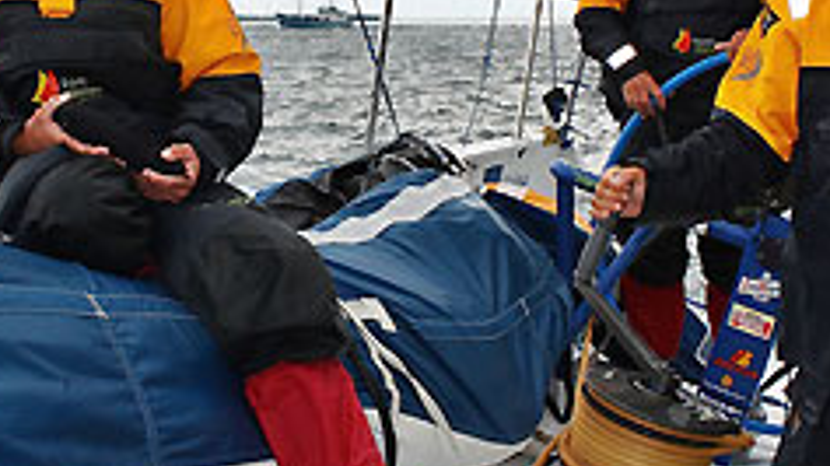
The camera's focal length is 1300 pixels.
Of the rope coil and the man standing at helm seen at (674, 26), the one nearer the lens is the rope coil.
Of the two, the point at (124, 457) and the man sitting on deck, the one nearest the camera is the point at (124, 457).
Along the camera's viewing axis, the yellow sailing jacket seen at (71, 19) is 7.1 feet out.
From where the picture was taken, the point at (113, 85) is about 7.1 feet away.
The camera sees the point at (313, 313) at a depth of 6.2 feet.
